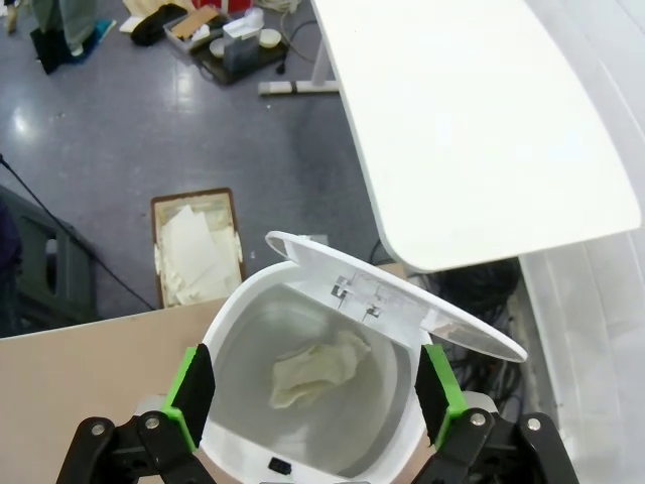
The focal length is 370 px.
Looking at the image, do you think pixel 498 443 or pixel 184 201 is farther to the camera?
pixel 184 201

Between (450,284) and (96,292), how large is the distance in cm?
125.9

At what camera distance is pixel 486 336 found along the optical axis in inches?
4.02

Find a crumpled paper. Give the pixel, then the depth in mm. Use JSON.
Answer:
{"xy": [312, 371], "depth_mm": 234}

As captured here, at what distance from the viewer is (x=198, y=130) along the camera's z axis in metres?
1.326

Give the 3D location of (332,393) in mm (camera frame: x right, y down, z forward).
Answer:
(7, 95, 234)

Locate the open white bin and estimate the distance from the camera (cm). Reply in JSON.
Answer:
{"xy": [253, 334], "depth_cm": 21.7}

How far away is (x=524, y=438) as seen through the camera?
3.00 inches

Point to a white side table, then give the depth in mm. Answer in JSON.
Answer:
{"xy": [464, 121], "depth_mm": 465}

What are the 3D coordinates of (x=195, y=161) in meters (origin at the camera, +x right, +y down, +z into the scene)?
(-0.473, -0.336, 1.285)

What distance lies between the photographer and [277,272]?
0.655 feet

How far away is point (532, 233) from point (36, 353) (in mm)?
586

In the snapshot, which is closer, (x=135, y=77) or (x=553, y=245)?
(x=553, y=245)

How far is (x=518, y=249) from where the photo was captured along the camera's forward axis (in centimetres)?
41.7

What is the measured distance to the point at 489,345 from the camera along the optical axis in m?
0.114

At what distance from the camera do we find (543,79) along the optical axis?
56.0 cm

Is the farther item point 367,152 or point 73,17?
point 73,17

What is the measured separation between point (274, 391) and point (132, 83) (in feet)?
5.201

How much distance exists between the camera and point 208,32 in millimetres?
1395

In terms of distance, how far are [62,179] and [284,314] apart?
1374mm
